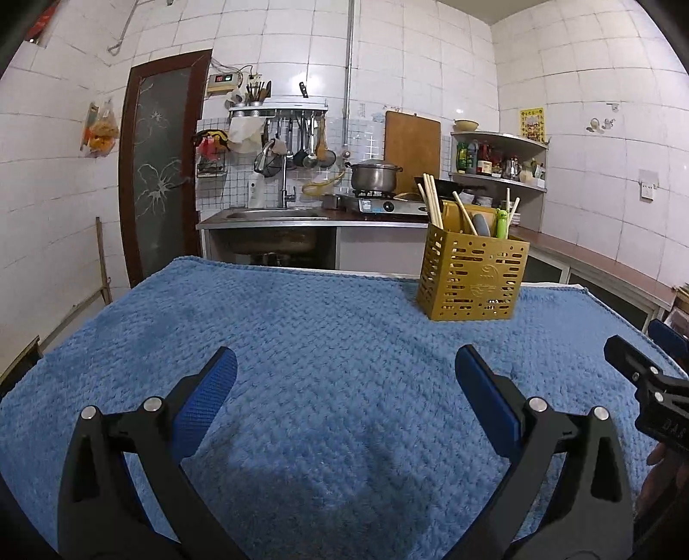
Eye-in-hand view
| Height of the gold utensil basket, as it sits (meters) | 0.117 |
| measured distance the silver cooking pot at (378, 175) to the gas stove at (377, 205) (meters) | 0.197 |
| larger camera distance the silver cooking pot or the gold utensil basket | silver cooking pot |
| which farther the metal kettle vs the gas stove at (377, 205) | metal kettle |
